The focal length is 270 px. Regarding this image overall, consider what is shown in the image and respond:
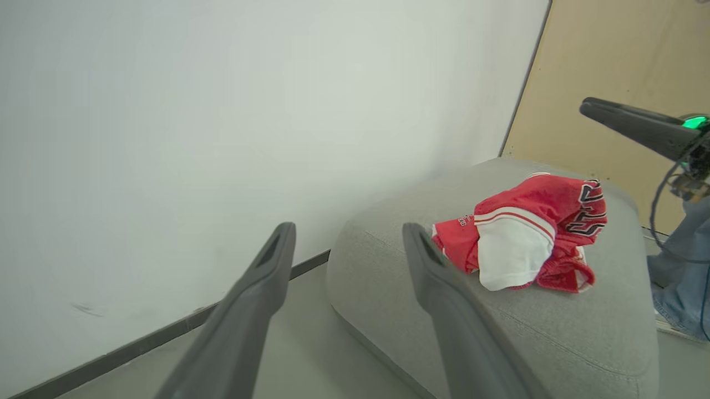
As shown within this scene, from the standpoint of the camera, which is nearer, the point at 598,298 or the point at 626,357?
the point at 626,357

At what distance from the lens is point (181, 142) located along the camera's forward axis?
1.786ft

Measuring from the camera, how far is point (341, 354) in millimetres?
682

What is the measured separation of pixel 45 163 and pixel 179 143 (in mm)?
201

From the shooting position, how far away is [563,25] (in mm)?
1375

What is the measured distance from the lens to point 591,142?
1.418m

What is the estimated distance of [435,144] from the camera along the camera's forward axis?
50.40 inches

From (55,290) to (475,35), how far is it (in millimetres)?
1539

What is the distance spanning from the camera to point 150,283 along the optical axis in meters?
0.594

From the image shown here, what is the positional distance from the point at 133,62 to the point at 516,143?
1.904 meters

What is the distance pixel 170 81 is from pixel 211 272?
458 millimetres

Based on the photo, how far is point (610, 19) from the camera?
121.9 centimetres

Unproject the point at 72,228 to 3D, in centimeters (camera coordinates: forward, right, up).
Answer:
(46.6, -49.6, -6.5)

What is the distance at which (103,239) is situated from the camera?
50.5 cm

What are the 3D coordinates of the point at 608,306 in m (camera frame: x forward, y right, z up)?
(0.396, 0.390, -0.174)

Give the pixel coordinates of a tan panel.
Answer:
[627, 66]

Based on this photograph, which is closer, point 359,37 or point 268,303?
point 268,303

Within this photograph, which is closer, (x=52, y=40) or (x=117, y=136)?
(x=52, y=40)
